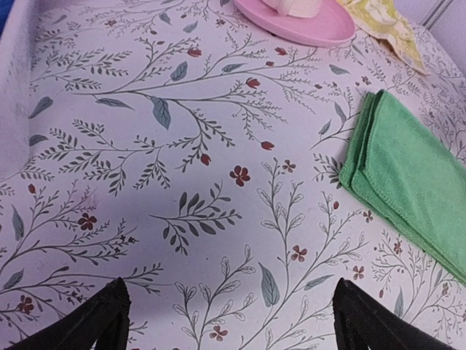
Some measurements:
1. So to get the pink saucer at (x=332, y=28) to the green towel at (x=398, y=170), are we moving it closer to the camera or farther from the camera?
closer
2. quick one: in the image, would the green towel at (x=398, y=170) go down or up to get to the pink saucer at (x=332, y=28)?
up
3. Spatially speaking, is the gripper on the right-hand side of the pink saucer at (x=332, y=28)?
no
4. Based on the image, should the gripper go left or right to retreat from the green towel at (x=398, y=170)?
left
